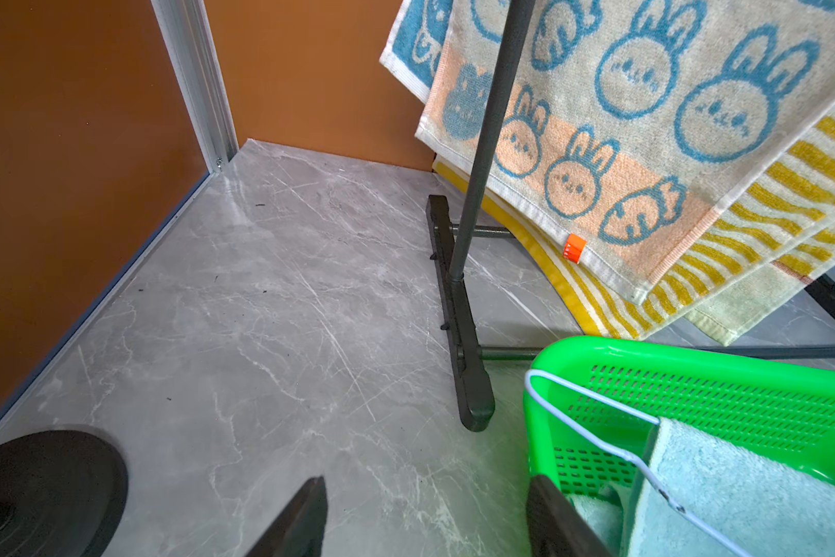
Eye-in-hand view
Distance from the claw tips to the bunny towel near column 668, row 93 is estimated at 26.6 cm.
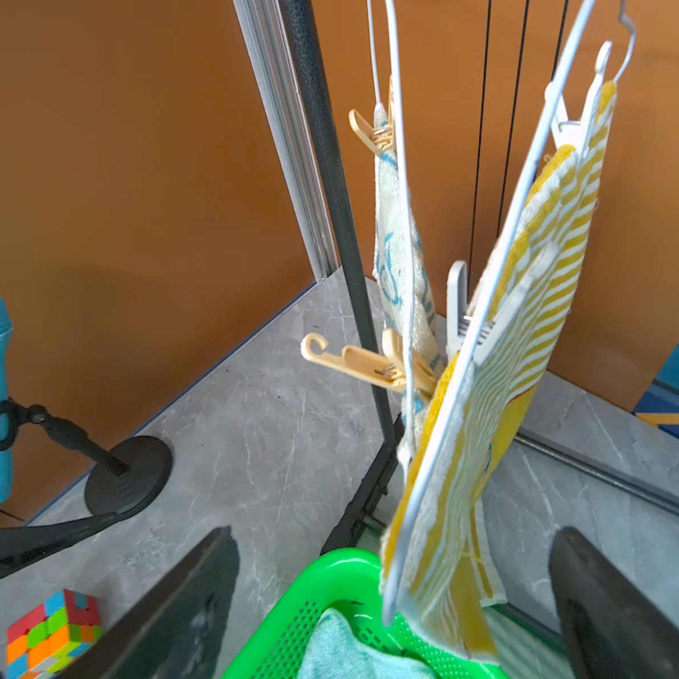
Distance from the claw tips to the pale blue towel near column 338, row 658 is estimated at 38.1 cm.
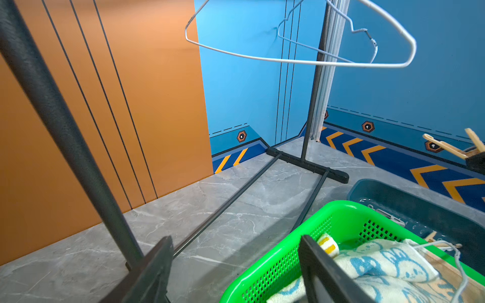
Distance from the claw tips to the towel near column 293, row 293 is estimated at 23.5 cm.
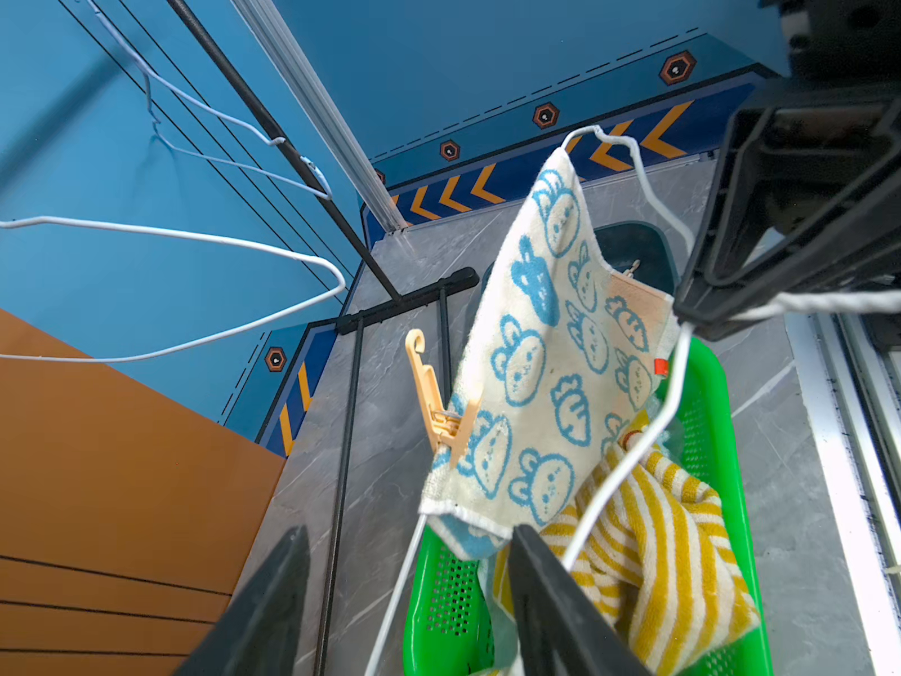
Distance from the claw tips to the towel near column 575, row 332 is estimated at 18.1 cm.
